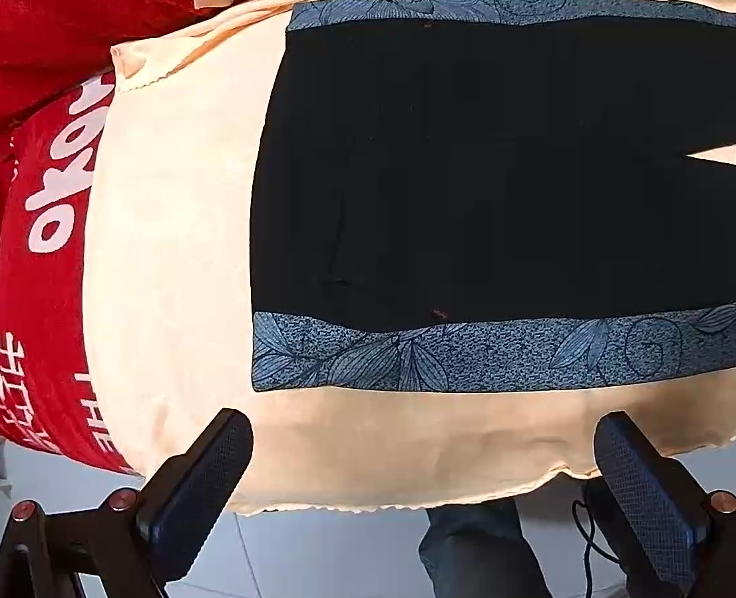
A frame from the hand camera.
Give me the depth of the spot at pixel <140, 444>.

33.2 centimeters

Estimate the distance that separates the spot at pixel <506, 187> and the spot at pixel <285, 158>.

17.3 centimeters

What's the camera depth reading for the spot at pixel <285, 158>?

31.0 centimeters

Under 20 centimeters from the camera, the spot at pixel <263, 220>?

nope

